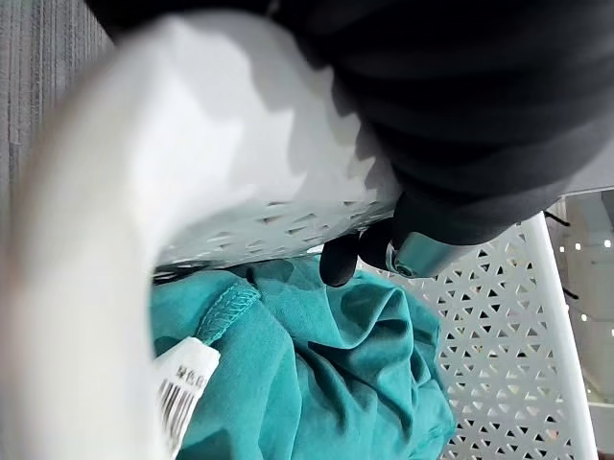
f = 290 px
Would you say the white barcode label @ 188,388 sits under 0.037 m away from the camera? no
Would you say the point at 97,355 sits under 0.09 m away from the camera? yes
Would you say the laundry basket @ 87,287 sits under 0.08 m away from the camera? yes
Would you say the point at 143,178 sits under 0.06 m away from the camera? yes
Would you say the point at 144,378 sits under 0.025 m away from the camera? no
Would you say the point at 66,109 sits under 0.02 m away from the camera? no
